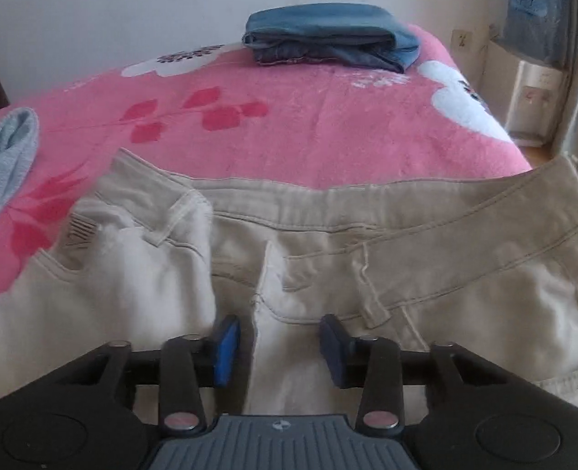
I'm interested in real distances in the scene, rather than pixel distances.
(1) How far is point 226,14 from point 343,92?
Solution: 41.2 inches.
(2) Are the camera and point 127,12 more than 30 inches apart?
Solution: Yes.
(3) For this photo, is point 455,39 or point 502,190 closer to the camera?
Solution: Point 502,190.
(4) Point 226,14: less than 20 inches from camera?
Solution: No.
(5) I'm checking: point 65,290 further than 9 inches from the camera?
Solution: No.
